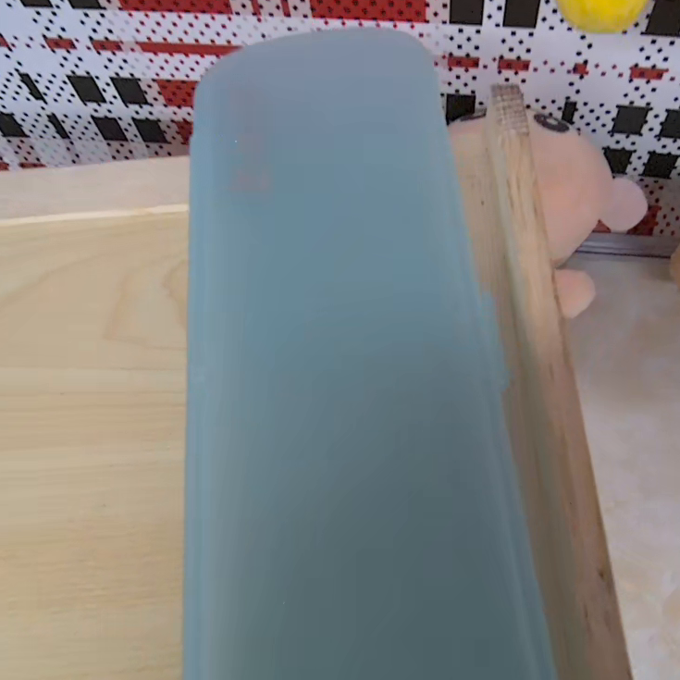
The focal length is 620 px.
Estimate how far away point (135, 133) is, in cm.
44.7
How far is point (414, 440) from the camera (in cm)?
15.4
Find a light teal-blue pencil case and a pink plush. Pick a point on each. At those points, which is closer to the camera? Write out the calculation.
Light teal-blue pencil case: at (351, 494), depth ≈ 14.9 cm
Pink plush: at (562, 186), depth ≈ 36.7 cm
Depths: 14.9 < 36.7
Closer: light teal-blue pencil case
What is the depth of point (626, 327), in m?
0.430
